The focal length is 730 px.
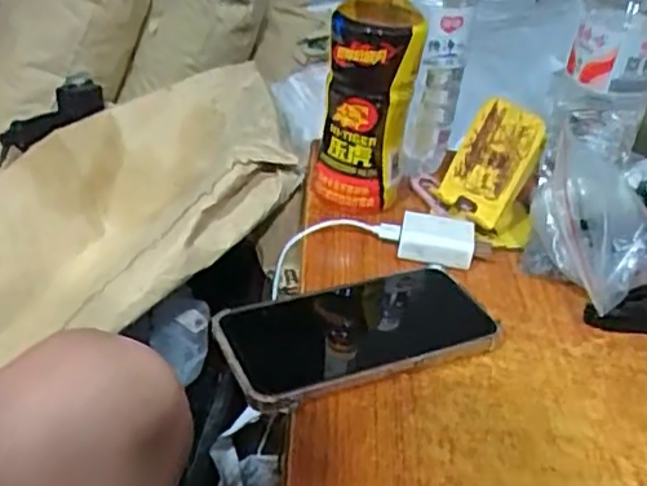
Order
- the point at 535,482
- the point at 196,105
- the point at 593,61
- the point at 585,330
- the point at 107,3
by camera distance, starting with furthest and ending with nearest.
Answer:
1. the point at 107,3
2. the point at 196,105
3. the point at 593,61
4. the point at 585,330
5. the point at 535,482

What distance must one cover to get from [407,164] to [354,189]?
9.6cm

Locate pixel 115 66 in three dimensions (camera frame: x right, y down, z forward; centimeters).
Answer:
(-39.9, -33.8, 140.6)

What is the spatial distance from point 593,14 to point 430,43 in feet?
0.43

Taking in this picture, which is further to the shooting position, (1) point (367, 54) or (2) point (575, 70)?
(2) point (575, 70)

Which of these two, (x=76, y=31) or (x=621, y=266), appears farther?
(x=76, y=31)

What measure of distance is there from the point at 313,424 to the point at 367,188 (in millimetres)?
221

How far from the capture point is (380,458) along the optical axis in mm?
383

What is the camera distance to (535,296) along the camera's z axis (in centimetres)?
51.5

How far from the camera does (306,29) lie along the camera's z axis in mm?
1351

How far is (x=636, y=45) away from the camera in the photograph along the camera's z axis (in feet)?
1.74

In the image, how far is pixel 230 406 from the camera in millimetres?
807

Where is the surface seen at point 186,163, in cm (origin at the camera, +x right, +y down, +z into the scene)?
(-15.0, -8.7, 80.5)

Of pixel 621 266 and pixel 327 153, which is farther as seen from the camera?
pixel 327 153

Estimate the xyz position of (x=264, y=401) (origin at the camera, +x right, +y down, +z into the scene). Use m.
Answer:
(-0.032, 0.086, 0.396)

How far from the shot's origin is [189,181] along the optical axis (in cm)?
79.8

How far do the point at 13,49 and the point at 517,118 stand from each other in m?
1.13

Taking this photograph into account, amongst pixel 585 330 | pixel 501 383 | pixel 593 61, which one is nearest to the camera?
pixel 501 383

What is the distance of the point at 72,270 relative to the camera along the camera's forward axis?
0.76m

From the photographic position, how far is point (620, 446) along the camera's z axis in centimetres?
40.3

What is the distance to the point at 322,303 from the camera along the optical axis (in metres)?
0.64

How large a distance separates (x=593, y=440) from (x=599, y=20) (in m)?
0.33

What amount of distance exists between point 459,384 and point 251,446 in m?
0.35
